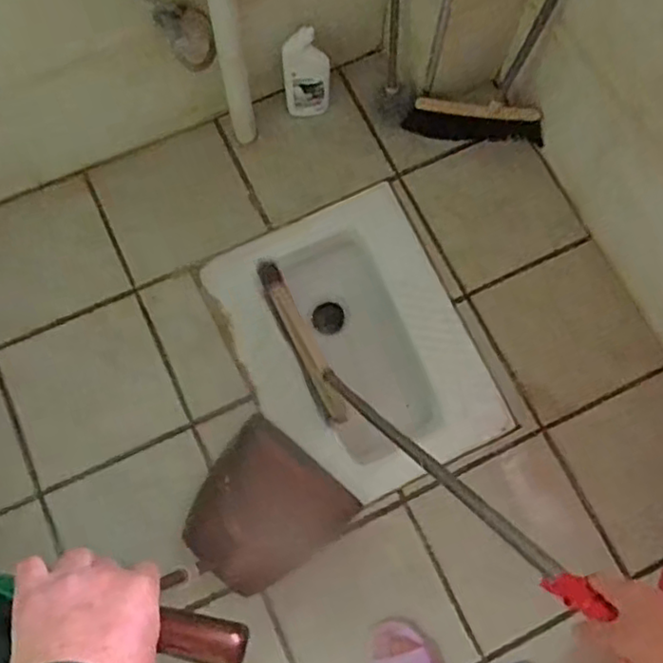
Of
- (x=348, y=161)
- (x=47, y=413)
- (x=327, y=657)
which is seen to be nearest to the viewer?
(x=327, y=657)

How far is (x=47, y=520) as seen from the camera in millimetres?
1221

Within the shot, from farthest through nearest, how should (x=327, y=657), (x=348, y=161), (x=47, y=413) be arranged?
(x=348, y=161) > (x=47, y=413) > (x=327, y=657)

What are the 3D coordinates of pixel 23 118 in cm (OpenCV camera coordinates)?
(-60.4, -41.8, 128.7)

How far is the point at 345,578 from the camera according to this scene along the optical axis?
4.018 feet

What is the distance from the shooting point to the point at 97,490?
4.086 feet

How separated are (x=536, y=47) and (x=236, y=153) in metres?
0.640

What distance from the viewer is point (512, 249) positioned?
53.34 inches

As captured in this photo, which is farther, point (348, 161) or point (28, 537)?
point (348, 161)

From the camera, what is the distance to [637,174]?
121.7 cm

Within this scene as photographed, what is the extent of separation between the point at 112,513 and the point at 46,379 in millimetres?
298

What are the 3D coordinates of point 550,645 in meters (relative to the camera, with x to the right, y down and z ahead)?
(0.372, 0.533, 1.117)

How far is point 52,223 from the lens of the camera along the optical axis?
1.410m

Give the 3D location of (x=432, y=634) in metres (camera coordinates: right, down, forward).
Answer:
(0.183, 0.547, 1.188)

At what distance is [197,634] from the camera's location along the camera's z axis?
1.296 feet

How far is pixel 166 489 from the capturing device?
1.270 m

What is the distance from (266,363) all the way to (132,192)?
1.535ft

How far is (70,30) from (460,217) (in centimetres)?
84.6

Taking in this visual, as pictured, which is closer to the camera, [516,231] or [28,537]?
[28,537]

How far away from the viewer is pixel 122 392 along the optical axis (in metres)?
1.308

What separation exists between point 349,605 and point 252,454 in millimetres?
330

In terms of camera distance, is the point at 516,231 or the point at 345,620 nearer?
the point at 345,620

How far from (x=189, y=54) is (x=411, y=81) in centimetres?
48.0
